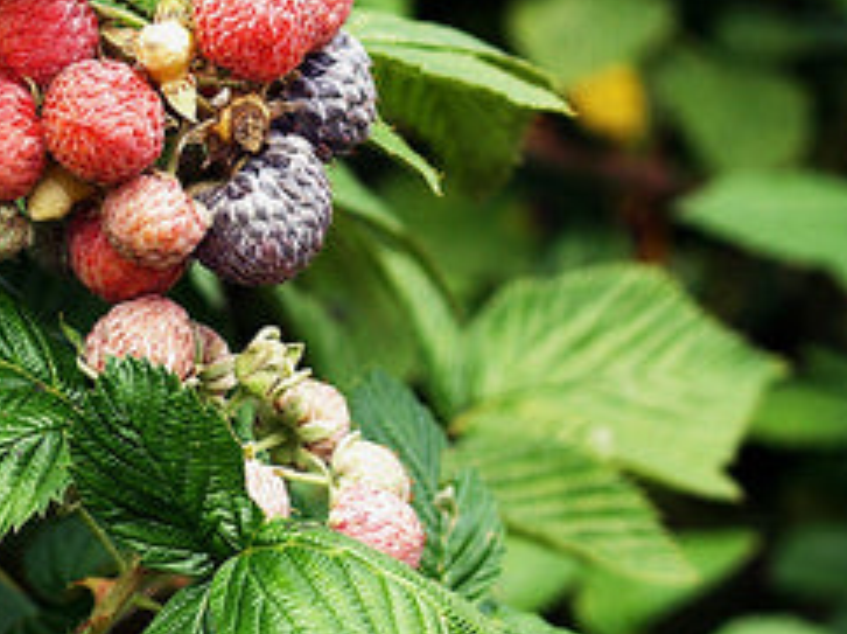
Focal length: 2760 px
(1) the depth at the dark purple raspberry at <267, 215>, in inches? Digits only.
Solution: 9.9
(2) Can you tell how far the cluster of raspberries at <169, 103> is from the camera, in inches? Digits only.
Solution: 10.0
(3) If I'm looking through this camera, how far away is the raspberry at <271, 8>, in inches? Digits only.
Solution: 9.8
(4) What's the z-distance of point <211, 446> from the camera, in inches? Digits only.
Solution: 9.5
(5) Give me the range from the camera to point <40, 127>. (in inches) Digits only.
Solution: 10.0
(6) Say the depth of point <302, 57>. (in inches) Digits only.
Solution: 10.1
(7) what is distance of point <306, 194> to the camera
(in inches) Digits only.
Solution: 9.9
